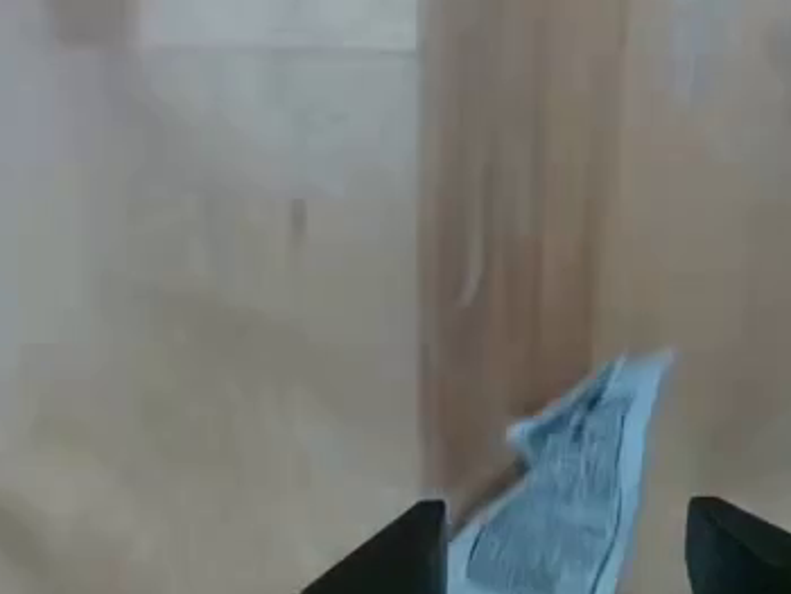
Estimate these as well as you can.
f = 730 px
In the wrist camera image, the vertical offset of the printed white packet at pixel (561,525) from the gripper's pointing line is 0.2 cm down.
